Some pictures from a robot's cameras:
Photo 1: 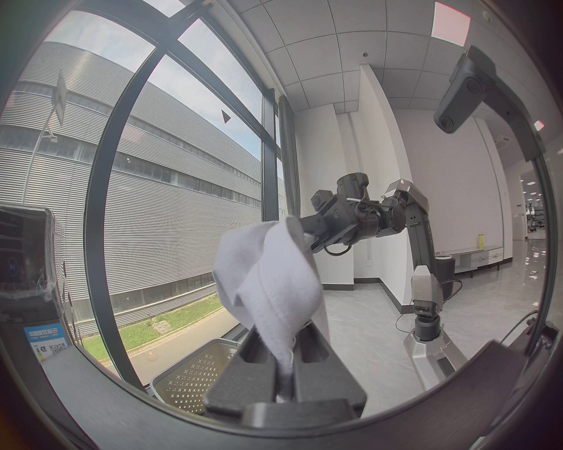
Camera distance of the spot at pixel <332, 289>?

about 187 centimeters

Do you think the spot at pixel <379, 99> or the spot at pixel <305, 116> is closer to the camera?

the spot at pixel <379, 99>

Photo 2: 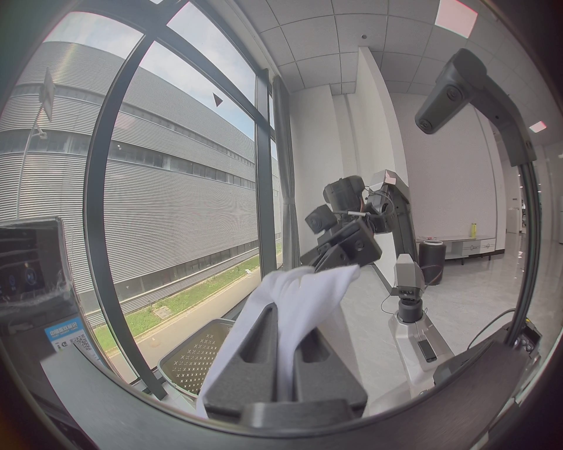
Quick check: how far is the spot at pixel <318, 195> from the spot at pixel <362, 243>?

about 193 centimeters

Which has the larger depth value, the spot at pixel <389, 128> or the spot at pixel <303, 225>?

the spot at pixel <303, 225>

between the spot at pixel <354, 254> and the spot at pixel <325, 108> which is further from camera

the spot at pixel <325, 108>

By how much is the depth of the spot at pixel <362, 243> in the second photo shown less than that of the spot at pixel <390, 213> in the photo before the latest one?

10 centimeters

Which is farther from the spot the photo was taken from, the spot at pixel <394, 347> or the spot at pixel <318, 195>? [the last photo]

the spot at pixel <318, 195>

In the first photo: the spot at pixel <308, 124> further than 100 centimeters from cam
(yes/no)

yes

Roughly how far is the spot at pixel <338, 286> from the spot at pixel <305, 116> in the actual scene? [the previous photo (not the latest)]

about 260 centimeters

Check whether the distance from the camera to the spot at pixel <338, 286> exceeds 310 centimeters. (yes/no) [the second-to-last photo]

no

